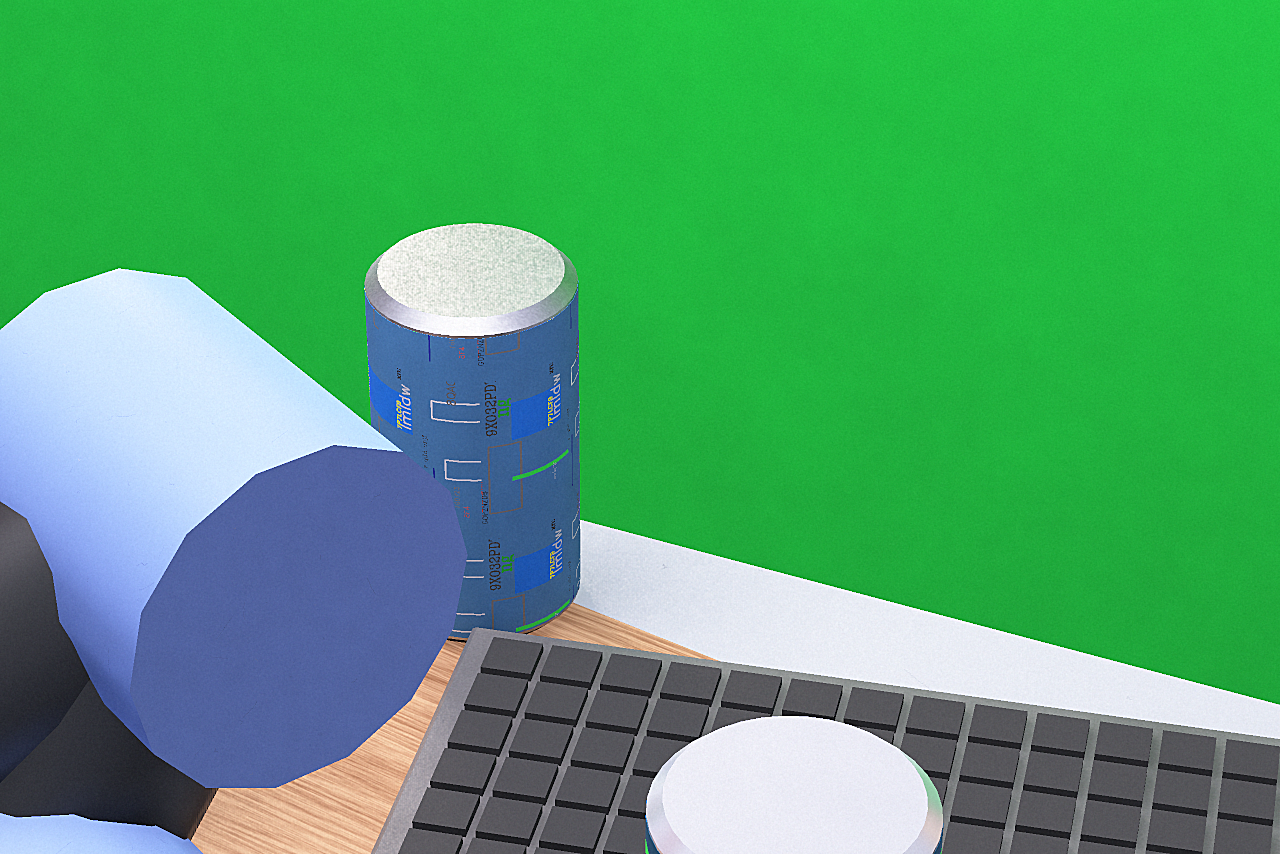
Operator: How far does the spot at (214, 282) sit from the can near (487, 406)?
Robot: Looks like 0.540 m.
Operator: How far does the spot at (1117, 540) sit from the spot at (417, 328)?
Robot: Looks like 0.474 m.
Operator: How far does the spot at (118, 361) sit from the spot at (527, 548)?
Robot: Looks like 0.391 m.
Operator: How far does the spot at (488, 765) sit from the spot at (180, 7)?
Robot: Looks like 0.571 m.
